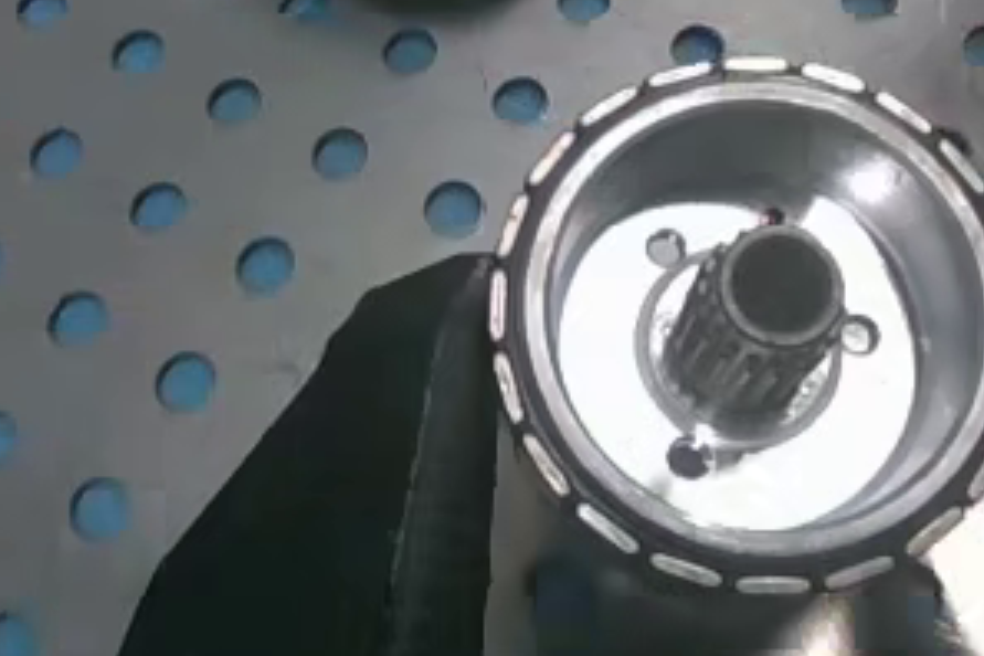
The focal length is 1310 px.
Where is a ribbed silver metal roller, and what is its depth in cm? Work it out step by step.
Position in the image: (763, 303)
Edges: (760, 57), (760, 594)
Span in the image = 594 − 57 = 537 px
Physical span ≈ 4.1 cm
Distance from the camera = focal length × physical span / span in the image = 1310 × 4.1 / 537 = 10.0 cm
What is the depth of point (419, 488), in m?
0.07
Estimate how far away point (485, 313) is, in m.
0.10
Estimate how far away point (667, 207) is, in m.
0.11
